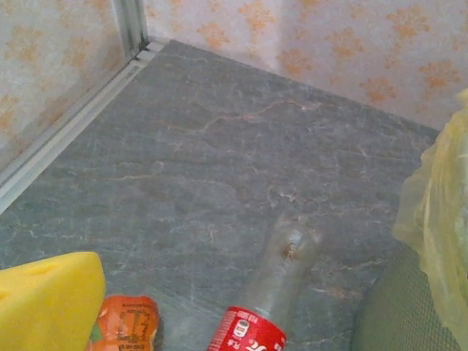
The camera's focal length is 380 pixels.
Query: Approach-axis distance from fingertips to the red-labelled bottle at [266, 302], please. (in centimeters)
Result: 16.8 centimeters.
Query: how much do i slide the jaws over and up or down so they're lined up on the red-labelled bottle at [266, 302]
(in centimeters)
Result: Left by 1.7 centimeters, down by 22.7 centimeters.
